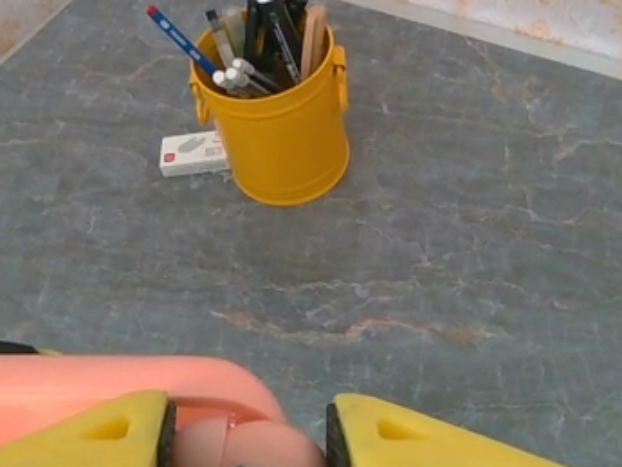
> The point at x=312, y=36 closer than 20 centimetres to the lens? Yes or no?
no
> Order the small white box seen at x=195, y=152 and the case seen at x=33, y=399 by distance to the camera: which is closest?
the case
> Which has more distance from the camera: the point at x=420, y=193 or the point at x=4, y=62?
the point at x=4, y=62
